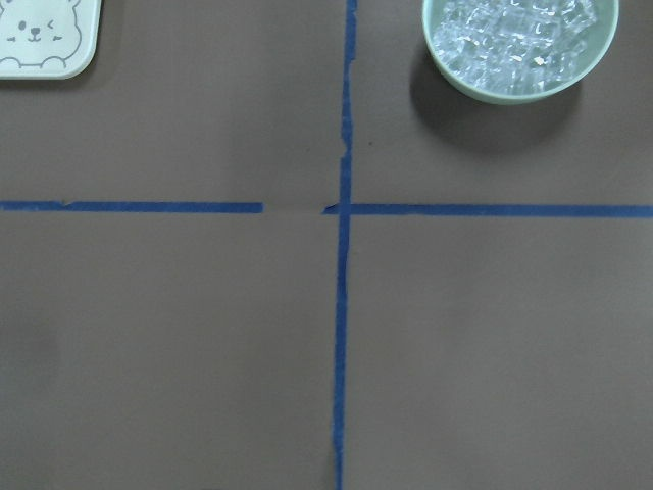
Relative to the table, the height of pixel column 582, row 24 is 1.5 in.
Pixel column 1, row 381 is 0.0 in above the table.
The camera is 15.6 in above the table.
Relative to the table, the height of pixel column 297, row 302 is 0.0 in.
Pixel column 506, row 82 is 1.5 in above the table.
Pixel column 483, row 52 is 1.4 in above the table.
